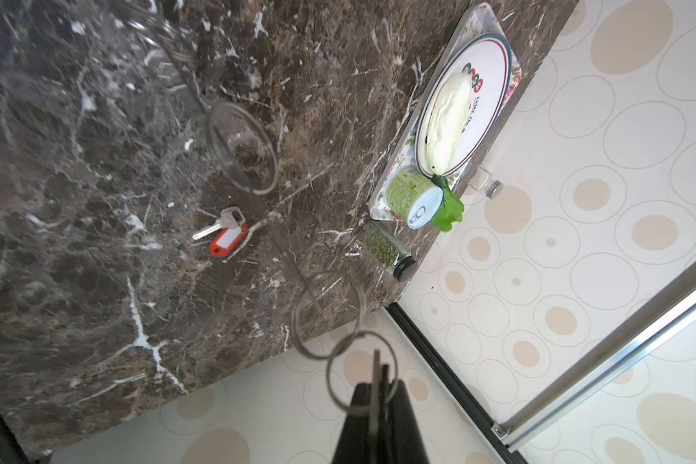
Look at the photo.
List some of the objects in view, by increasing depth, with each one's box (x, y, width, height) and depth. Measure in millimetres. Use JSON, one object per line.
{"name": "silver key", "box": [192, 206, 54, 35], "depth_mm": 294}
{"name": "red key tag", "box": [209, 223, 40, 34], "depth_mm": 307}
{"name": "floral tray", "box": [368, 3, 153, 218], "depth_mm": 332}
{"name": "white food roll", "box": [425, 73, 47, 102], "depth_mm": 356}
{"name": "white oval plate", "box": [416, 33, 95, 145], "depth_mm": 382}
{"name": "green can", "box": [384, 166, 59, 63], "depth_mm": 404}
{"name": "small glass shaker", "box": [358, 221, 61, 61], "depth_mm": 432}
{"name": "green leaf", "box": [432, 186, 33, 46], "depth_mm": 441}
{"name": "small glass shaker", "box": [468, 165, 36, 34], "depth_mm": 528}

